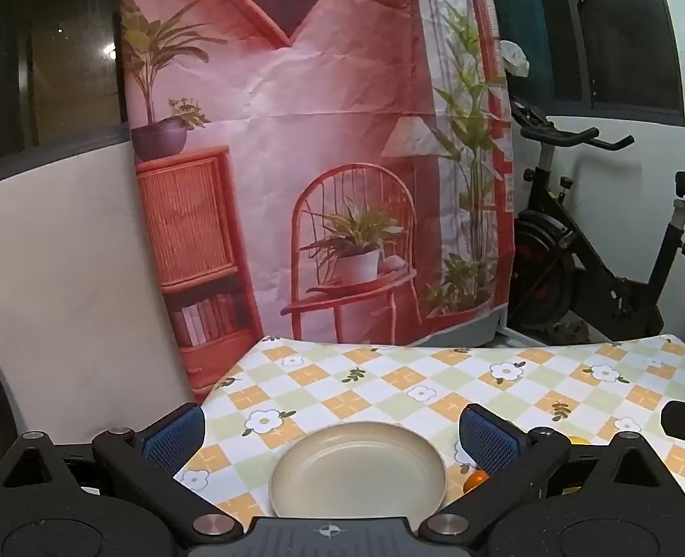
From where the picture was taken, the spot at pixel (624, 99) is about 1.26 meters away.
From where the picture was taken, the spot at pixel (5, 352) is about 0.88 meters away.
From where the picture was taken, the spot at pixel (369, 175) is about 1.07 meters away.
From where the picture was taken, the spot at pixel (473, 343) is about 1.49 meters away.
